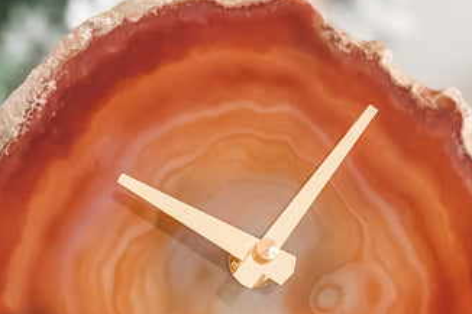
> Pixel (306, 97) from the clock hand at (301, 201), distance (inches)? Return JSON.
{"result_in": 1}
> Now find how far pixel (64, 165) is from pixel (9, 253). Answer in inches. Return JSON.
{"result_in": 1}
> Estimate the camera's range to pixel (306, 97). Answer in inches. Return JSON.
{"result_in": 12}
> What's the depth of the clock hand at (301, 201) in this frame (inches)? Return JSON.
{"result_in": 12}
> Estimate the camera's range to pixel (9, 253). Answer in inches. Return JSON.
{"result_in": 12}
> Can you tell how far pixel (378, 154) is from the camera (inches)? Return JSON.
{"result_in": 12}
